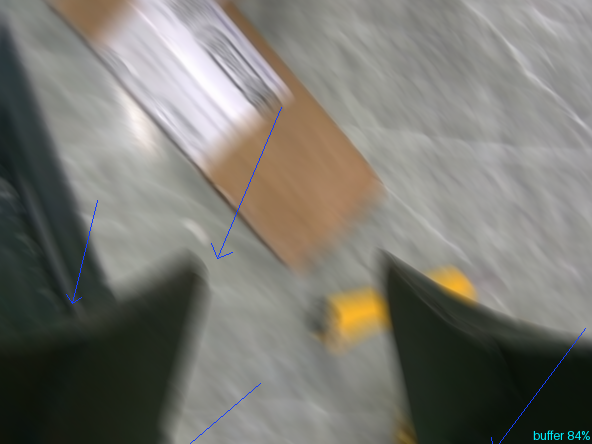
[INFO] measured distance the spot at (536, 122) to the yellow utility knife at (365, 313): 20.4 centimeters
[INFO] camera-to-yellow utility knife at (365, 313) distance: 27.2 centimeters
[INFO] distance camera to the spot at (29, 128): 24.6 centimeters
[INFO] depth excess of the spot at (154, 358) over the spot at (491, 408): 3.9 centimeters
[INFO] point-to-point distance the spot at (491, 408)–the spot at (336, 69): 24.8 centimeters
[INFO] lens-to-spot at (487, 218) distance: 29.1 centimeters
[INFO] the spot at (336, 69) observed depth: 26.5 centimeters
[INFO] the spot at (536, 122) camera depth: 28.8 centimeters
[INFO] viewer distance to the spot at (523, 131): 28.7 centimeters
